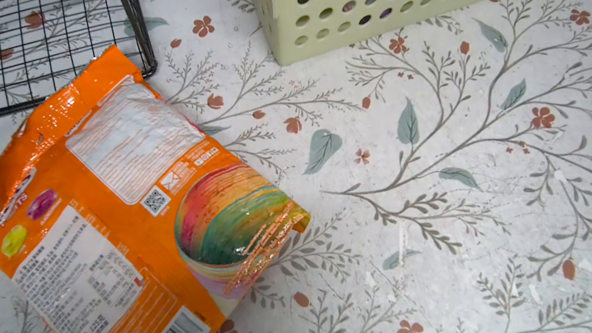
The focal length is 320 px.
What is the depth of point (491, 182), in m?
0.20
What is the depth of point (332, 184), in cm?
20.0
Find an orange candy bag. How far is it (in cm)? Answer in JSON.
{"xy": [133, 227], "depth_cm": 16.5}
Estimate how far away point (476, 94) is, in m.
0.22
